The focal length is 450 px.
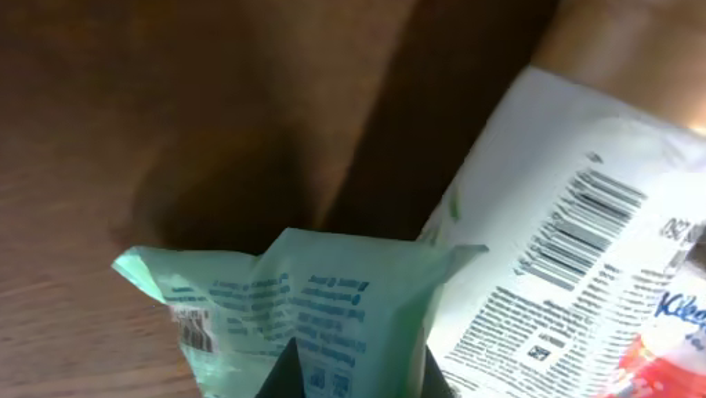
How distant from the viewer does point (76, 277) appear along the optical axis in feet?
0.516

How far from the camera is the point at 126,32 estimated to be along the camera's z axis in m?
0.131

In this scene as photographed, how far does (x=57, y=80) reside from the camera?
0.136m

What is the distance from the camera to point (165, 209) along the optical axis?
0.485 feet

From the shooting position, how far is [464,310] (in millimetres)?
110

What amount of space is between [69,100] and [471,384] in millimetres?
143

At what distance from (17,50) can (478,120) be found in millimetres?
141

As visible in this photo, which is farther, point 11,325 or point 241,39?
point 11,325

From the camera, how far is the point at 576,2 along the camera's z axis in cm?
10.8

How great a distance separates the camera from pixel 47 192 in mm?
147

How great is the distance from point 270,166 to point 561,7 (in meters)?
0.093

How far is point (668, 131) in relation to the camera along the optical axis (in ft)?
0.313

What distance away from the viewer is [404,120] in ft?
0.448

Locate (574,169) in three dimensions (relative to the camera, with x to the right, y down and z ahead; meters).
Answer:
(0.049, -0.007, 0.100)

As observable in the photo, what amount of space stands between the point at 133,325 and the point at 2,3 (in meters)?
0.111

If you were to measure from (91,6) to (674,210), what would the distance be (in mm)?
161

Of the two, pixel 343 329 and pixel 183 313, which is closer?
pixel 343 329

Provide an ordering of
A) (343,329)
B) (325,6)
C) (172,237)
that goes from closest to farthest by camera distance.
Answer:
(343,329)
(325,6)
(172,237)

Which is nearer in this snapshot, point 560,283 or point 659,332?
point 560,283

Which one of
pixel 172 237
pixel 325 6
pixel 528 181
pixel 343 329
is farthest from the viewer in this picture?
pixel 172 237

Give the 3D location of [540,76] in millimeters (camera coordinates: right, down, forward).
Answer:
(45, -29, 108)

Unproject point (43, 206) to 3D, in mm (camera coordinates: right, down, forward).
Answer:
(-104, 3, 149)

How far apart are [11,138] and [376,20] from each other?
4.78 inches
